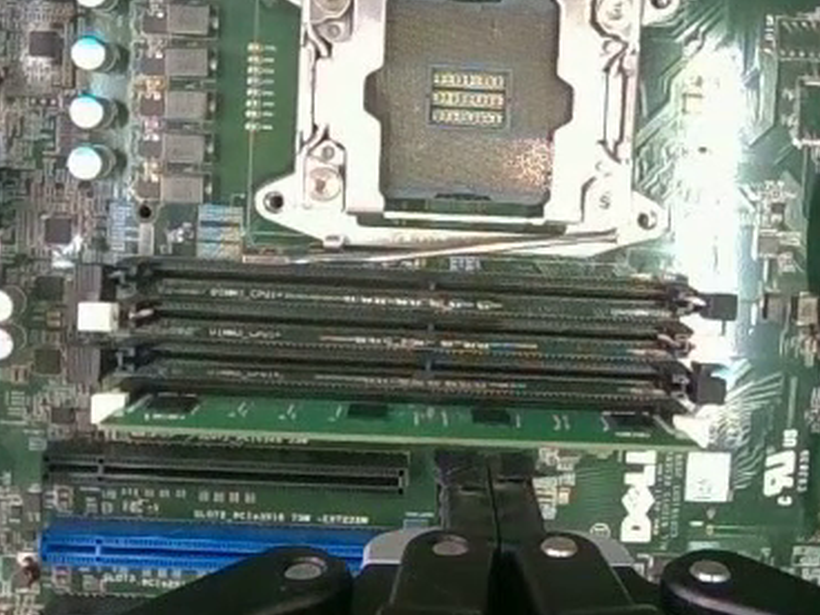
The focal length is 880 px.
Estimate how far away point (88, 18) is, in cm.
21.5
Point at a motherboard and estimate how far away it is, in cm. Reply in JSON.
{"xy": [399, 99], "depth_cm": 21.6}
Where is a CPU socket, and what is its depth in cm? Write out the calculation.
Pixel: (464, 67)
Endpoints: (299, 85), (633, 97)
Size in the image = sqrt((633 - 299)**2 + (97 - 85)**2) = 334 px
True size ~ 8.2 cm
Distance = focal length * true size / size in the image = 880 * 8.2 / 334 = 21.6 cm
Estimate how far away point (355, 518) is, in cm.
22.6
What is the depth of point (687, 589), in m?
0.098
